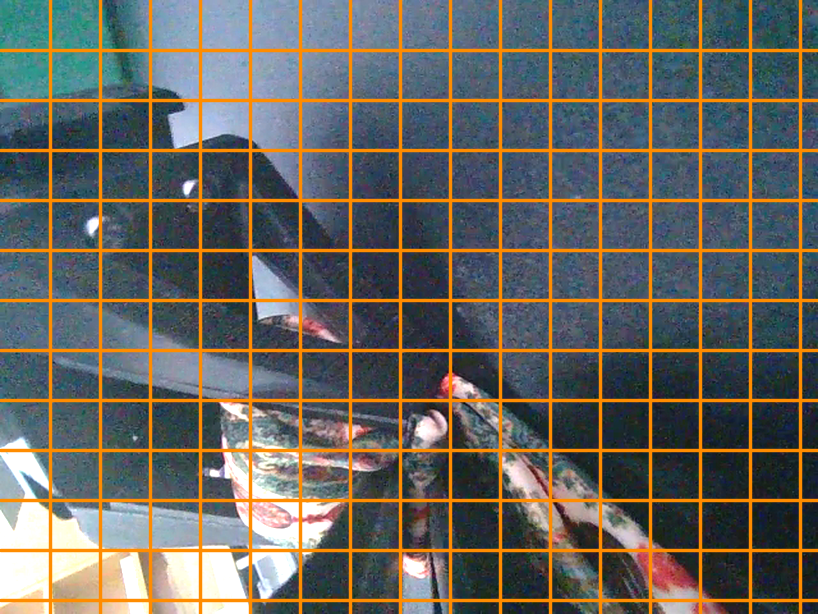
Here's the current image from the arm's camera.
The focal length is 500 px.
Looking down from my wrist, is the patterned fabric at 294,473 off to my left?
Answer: yes
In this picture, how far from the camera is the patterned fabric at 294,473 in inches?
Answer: 3.4 inches
